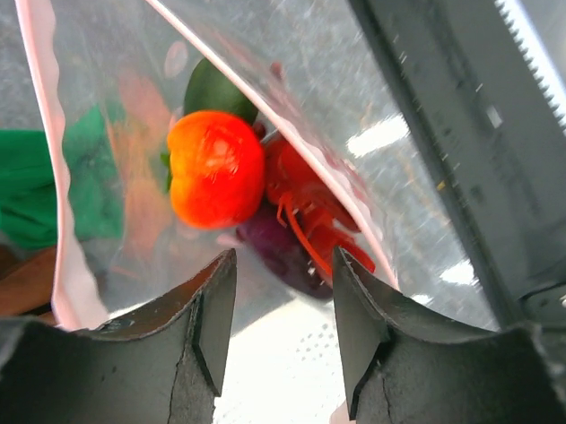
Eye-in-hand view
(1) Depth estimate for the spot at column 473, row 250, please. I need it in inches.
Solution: Depth: 14.3 inches.
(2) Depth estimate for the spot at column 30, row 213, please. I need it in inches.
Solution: Depth: 18.2 inches.
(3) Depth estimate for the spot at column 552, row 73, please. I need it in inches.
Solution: Depth: 13.6 inches.
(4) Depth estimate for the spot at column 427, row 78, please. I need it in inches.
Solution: Depth: 14.9 inches.
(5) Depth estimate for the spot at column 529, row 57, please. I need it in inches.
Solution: Depth: 13.9 inches.
